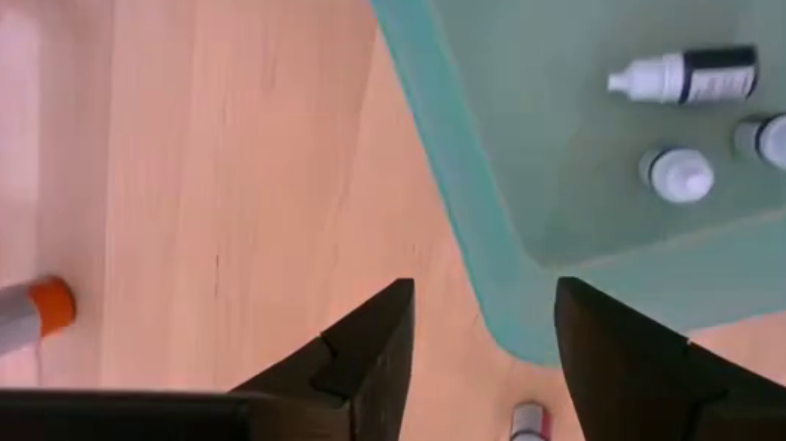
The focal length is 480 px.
The distance from the fingertips to the tiny whitish food coloring bottle at (678,174) is 9.3 centimetres.
